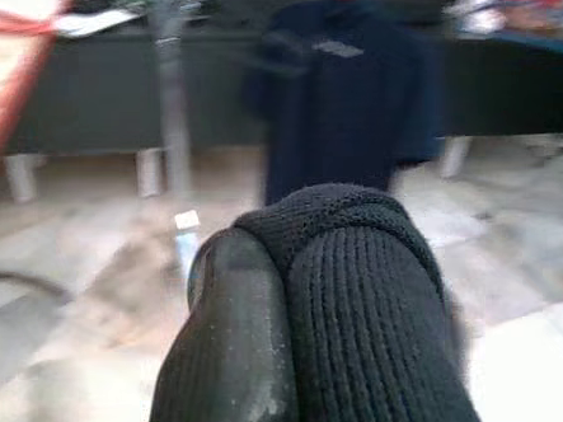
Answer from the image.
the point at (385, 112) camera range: 97cm
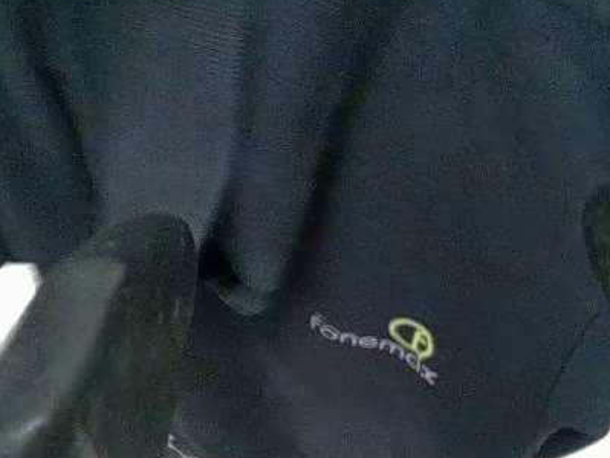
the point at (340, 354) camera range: 32cm
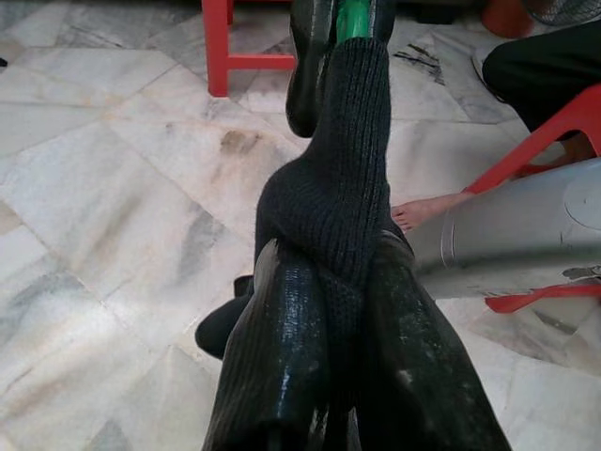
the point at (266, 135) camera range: 108cm
